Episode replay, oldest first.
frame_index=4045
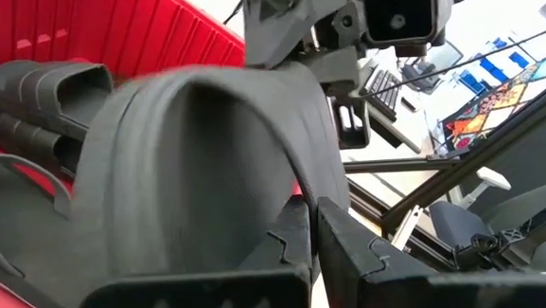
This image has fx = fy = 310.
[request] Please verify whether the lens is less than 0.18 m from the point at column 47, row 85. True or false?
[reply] False
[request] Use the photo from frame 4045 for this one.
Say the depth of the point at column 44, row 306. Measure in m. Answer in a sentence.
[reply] Measured from the camera, the point at column 44, row 306 is 0.30 m away.
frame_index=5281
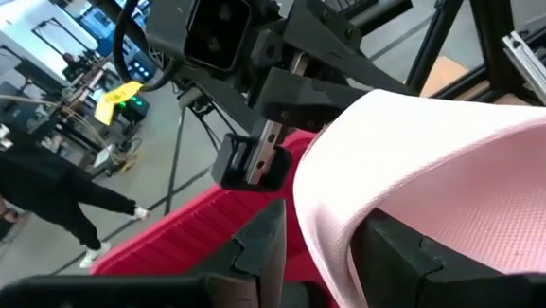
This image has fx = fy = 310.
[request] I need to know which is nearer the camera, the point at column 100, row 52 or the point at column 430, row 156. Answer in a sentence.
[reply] Comparing the point at column 100, row 52 and the point at column 430, row 156, the smaller distance from the camera belongs to the point at column 430, row 156.
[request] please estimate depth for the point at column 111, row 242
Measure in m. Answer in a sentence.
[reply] From the viewpoint of this photo, the point at column 111, row 242 is 2.79 m away.
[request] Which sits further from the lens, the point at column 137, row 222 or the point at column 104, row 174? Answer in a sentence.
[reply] Of the point at column 104, row 174 and the point at column 137, row 222, the one farther from the camera is the point at column 104, row 174.
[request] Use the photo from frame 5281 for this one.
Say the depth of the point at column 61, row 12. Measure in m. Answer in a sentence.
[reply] Relative to the camera, the point at column 61, row 12 sits at a depth of 4.45 m.
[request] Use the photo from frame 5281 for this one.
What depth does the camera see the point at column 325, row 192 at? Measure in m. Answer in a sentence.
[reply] The range from the camera to the point at column 325, row 192 is 0.11 m.
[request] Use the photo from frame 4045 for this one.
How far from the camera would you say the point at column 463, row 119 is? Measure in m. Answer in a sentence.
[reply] As far as I can tell, the point at column 463, row 119 is 3.94 m from the camera.
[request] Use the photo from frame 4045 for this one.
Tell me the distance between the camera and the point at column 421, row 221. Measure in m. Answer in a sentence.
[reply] The point at column 421, row 221 lies at roughly 0.85 m from the camera.
